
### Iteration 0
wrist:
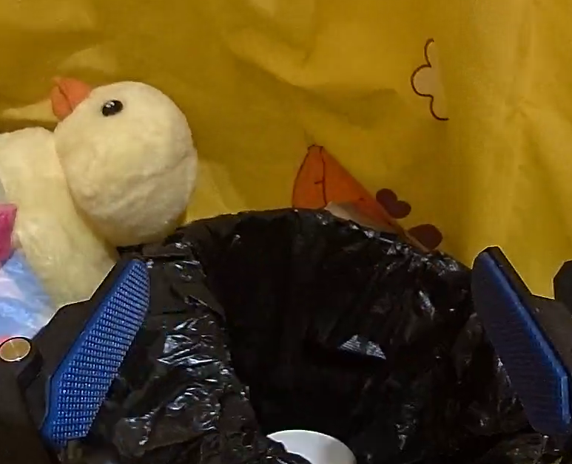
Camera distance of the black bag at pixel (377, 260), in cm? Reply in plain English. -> I'd say 32 centimetres.

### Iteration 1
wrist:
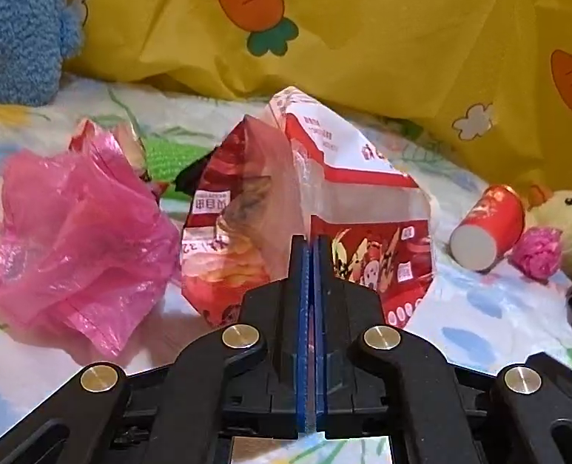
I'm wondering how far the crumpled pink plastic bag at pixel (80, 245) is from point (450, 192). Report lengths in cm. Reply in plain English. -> Best guess: 47 centimetres.
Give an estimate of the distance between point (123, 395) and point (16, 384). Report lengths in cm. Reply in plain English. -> Around 16 centimetres.
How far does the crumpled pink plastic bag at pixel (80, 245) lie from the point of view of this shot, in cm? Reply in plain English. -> 18 centimetres from the camera.
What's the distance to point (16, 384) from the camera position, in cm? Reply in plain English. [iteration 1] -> Point (16, 384) sits about 18 centimetres away.
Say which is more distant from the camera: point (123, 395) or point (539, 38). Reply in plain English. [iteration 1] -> Point (539, 38) lies farther out.

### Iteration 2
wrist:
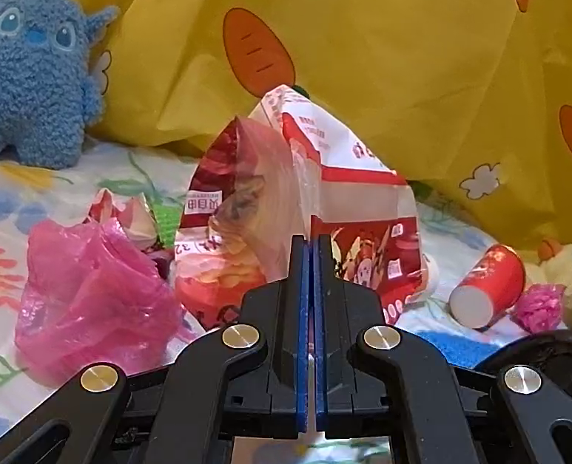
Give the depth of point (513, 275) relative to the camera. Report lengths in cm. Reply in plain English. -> About 44 centimetres.
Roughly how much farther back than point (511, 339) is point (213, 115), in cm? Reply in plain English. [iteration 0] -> Roughly 39 centimetres.
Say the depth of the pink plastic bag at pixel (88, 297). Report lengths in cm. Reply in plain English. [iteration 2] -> 22 centimetres, roughly.

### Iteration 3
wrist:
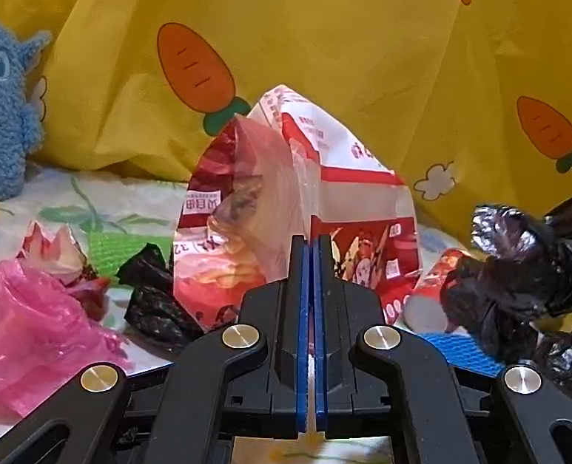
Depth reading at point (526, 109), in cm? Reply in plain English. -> The depth is 63 centimetres.
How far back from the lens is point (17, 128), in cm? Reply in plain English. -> About 43 centimetres.
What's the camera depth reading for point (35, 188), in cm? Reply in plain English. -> Maybe 47 centimetres.

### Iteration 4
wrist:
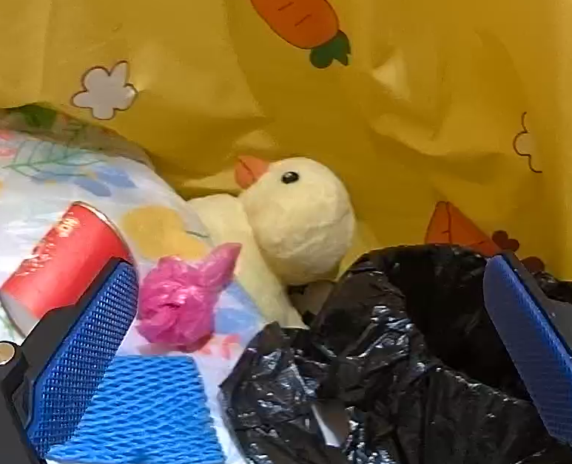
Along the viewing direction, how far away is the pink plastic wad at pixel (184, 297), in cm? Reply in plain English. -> About 29 centimetres from the camera.
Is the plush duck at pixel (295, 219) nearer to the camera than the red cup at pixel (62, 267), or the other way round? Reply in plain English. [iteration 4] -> The red cup is nearer the lens.
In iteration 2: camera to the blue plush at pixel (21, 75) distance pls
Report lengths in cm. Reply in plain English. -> Approximately 38 centimetres.
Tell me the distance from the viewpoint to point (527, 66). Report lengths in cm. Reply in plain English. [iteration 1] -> I'd estimate 60 centimetres.
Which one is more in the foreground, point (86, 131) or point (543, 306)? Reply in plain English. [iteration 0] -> Point (543, 306) is the nearer one.
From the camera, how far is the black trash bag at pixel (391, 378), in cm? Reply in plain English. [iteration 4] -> It's about 25 centimetres away.
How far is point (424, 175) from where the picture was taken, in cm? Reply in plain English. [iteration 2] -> About 60 centimetres from the camera.
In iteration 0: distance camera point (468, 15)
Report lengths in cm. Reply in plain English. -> 24 centimetres from the camera.
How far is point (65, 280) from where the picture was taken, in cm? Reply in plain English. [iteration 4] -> About 25 centimetres.
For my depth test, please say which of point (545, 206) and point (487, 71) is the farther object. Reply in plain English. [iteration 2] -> Point (545, 206), I'd say.
